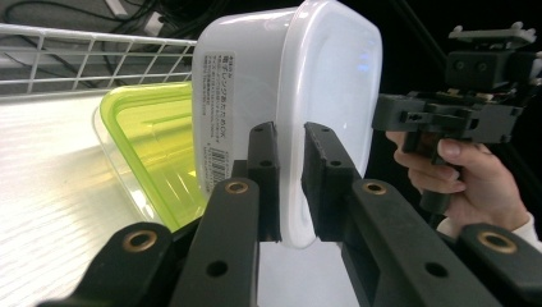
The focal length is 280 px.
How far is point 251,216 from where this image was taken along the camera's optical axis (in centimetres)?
6.7

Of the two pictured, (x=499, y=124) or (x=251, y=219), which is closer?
(x=251, y=219)

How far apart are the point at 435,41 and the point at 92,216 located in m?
1.28

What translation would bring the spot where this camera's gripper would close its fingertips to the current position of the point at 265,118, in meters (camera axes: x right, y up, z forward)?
(-0.008, 0.012, 0.025)

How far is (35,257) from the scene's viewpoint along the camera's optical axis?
139 mm

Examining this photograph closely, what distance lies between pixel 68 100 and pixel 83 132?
0.03 m

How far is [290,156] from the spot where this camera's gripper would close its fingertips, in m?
0.01

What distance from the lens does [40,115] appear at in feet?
0.57

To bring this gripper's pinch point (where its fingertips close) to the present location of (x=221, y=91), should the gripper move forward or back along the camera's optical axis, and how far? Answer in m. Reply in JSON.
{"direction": "forward", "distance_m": 0.043}

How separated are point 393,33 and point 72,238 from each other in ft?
4.27

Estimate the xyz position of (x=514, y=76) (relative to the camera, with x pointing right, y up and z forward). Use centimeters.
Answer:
(19.2, 6.1, 21.8)

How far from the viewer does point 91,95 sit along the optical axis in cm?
20.2

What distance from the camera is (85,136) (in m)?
0.18

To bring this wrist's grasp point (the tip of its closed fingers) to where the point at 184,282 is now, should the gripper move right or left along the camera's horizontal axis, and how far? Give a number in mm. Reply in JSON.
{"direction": "left", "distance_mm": 20}

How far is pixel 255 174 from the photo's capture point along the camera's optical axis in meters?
0.08

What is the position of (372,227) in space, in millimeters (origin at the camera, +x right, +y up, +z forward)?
(24, -17, 64)

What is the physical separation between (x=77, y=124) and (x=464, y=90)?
0.31m

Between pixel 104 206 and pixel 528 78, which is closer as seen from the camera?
pixel 104 206

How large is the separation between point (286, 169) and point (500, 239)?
0.07 meters

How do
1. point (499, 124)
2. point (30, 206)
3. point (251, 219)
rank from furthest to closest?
point (499, 124)
point (30, 206)
point (251, 219)

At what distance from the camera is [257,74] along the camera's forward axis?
131 mm

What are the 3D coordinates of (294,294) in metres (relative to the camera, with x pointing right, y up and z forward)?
(0.039, -0.234, 0.459)

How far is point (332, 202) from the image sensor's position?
0.281 ft

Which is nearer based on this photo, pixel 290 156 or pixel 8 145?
pixel 290 156

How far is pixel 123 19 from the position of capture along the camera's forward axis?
1498 mm

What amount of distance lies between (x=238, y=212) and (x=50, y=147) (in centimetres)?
16.3

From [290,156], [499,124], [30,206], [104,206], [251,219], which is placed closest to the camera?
[251,219]
